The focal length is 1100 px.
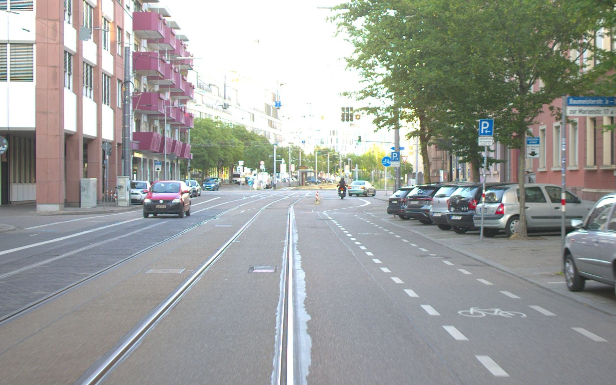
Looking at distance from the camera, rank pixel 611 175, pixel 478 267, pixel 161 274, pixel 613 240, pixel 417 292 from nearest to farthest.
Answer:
pixel 613 240
pixel 417 292
pixel 161 274
pixel 478 267
pixel 611 175

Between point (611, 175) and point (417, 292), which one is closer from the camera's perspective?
point (417, 292)

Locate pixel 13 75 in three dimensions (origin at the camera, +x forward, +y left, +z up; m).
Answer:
(52.22, 13.90, 5.34)

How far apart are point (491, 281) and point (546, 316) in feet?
14.9

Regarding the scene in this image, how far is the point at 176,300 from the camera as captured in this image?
45.3ft

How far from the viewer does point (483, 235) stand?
3060 cm

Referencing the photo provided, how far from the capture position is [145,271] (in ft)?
59.4

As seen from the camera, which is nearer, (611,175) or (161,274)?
(161,274)

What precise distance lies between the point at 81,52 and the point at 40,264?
3841 cm

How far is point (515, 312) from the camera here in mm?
13148

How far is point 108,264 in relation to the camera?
771 inches

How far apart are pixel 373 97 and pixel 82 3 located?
19.0 metres

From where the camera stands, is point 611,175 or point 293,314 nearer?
point 293,314

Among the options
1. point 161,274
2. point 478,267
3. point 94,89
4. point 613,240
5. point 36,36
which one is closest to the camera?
point 613,240

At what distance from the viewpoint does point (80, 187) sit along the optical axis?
187ft

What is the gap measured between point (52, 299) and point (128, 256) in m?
7.57

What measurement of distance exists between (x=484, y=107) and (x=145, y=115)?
5192 centimetres

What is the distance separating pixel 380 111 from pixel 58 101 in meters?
15.9

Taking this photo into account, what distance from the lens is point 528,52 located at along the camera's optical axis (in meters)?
26.7

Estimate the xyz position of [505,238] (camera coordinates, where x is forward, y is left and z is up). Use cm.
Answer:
(2844, -515, -128)

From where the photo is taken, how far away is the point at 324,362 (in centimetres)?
914

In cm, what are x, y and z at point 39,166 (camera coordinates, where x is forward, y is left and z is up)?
(6298, 1529, 129)

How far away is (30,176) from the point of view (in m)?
61.6
